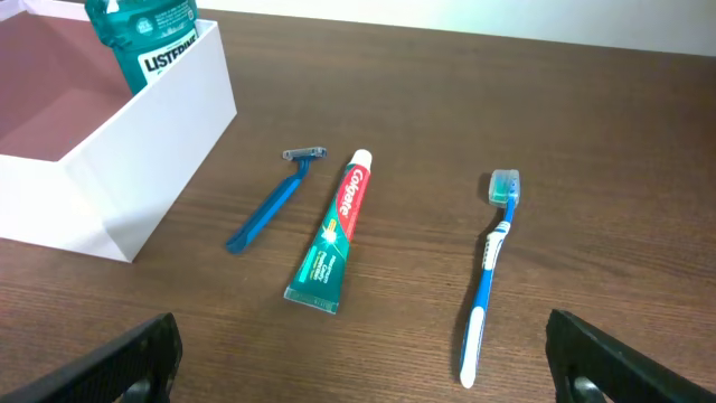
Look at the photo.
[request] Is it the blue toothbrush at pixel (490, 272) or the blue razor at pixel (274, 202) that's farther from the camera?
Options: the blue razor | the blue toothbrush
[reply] the blue razor
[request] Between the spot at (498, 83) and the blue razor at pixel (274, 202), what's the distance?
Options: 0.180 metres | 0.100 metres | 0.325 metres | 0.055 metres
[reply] 0.325 metres
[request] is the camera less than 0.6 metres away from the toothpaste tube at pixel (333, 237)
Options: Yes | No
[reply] Yes
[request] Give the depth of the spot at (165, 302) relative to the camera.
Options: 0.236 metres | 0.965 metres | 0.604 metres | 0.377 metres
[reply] 0.236 metres
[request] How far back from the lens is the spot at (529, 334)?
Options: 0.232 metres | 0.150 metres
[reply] 0.232 metres
